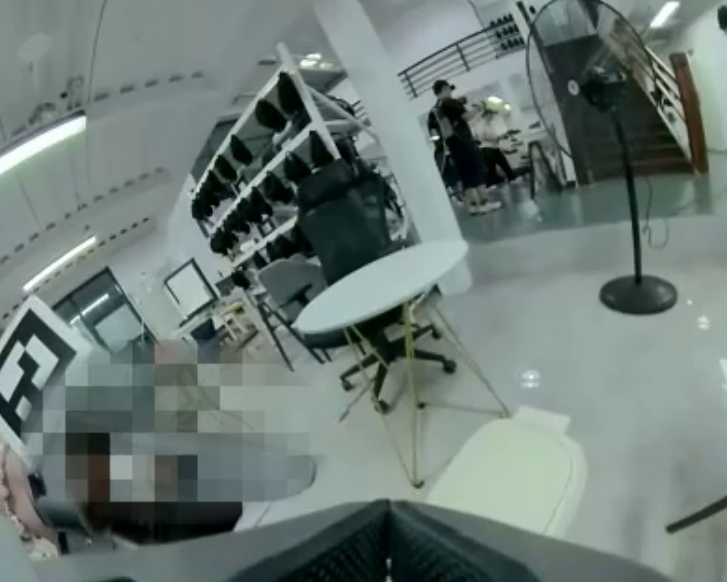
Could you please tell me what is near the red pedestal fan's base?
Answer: The pedestal fan is black, not red.
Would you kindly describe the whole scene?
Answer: This is a tilted, wide-angle view of a bright indoor room with white walls and a glossy pale floor. A round white table and several chairs stand near the middle, with a rack of dark items behind them and people standing further back near a staircase. Part of the lower left is hidden by pixelation.
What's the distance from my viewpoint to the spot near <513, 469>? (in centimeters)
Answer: 34.7 centimeters
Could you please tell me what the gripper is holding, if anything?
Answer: Nothing that can be seen.
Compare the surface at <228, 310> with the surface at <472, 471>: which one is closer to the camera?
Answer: The surface at <472, 471>
